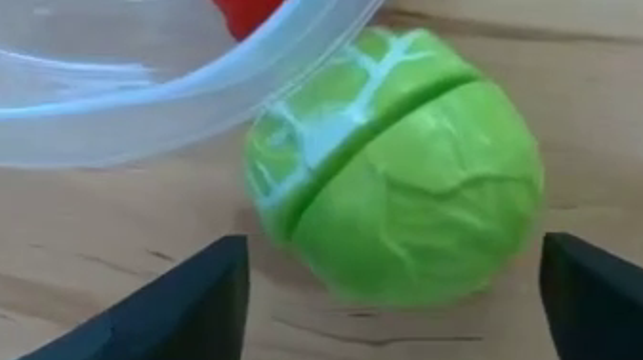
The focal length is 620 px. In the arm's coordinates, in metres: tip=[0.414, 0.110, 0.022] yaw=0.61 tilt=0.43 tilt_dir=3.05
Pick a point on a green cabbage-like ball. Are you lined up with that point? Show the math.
Green cabbage-like ball: at (401, 191)
Going straight down, the gripper lands at: (404, 262)
Error right in the picture: about 0.001 m
Error up in the picture: about 0.014 m
Picture right, in the arm's axes = (cos(yaw), sin(yaw)) = (cos(0.61), sin(0.61)) = (0.820, 0.573)
Picture up, in the arm's axes = (-sin(yaw), cos(yaw)) = (-0.573, 0.820)
Move = error right * picture right + error up * picture up = 0.001 * (0.820, 0.573) + 0.014 * (-0.573, 0.820) = (-0.007, 0.012) m
Target = tip + move = (0.414, 0.110) + (-0.007, 0.012) = (0.407, 0.122) m
Distance to move = sqrt((-0.007)^2 + 0.012^2) = 0.014 m
Lined up (within 0.02 m)? 0.014 < 0.02, so yes
